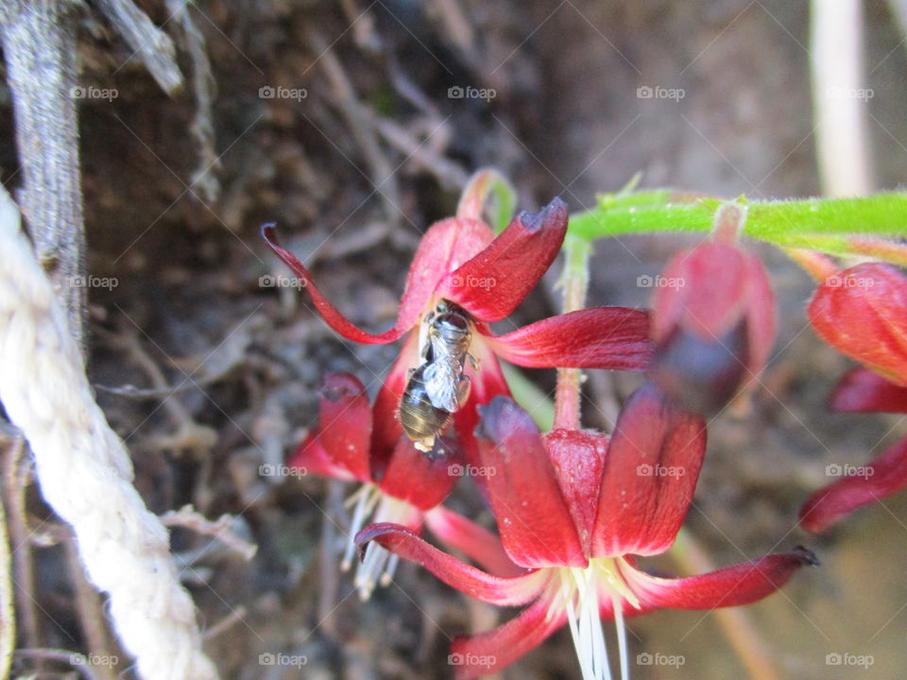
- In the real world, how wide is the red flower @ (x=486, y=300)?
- 15 mm
